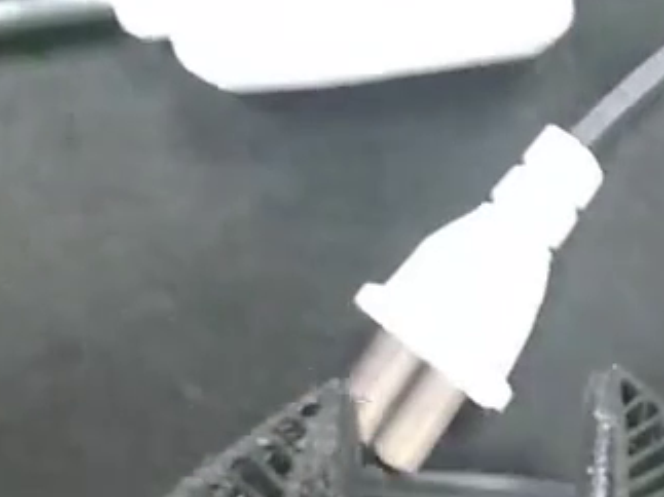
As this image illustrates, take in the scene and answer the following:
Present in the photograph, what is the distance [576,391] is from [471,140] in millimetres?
42

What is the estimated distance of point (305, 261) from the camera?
138 millimetres

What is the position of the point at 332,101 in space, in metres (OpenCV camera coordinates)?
(0.000, -0.021, 0.134)

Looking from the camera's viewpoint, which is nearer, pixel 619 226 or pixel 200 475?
pixel 200 475

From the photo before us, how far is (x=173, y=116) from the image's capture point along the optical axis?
5.34 inches

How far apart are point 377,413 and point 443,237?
2.8cm

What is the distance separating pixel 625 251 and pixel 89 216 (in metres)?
0.079

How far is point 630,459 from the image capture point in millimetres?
107

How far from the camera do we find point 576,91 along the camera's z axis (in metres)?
0.134

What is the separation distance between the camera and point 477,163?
0.444 feet

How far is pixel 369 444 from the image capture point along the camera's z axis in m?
0.137

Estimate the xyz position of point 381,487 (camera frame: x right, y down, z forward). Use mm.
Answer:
(7, 37, 142)

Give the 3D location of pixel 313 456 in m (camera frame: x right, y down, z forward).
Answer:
(-0.002, 0.025, 0.111)

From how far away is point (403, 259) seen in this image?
13.8cm

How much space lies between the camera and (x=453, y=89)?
13.4cm

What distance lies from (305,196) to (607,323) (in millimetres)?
50

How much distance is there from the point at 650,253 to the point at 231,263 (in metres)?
0.063

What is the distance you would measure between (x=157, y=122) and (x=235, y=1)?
0.075 feet

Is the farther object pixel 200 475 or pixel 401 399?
pixel 401 399

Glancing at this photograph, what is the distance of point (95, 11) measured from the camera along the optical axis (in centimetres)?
13.3
